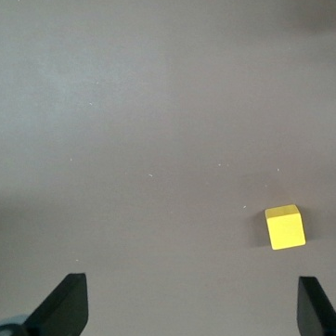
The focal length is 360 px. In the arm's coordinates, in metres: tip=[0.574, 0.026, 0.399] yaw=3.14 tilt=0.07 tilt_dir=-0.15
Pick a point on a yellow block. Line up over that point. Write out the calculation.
Yellow block: at (285, 227)
Going straight down, the gripper lands at: (227, 165)
Gap right in the picture: about 0.085 m
Gap up in the picture: about -0.085 m
Picture right, in the arm's axes = (cos(yaw), sin(yaw)) = (cos(3.14), sin(3.14)) = (-1.000, 0.002)
Picture up, in the arm's axes = (-sin(yaw), cos(yaw)) = (-0.002, -1.000)
Move = gap right * picture right + gap up * picture up = 0.085 * (-1.000, 0.002) + (-0.085) * (-0.002, -1.000) = (-0.085, 0.085) m
New position = tip + move = (0.574, 0.026) + (-0.085, 0.085) = (0.489, 0.111) m
Length of the move = sqrt((-0.085)^2 + 0.085^2) = 0.120 m
Lined up before the move (within 0.02 m)? 0.120 >= 0.02, so no
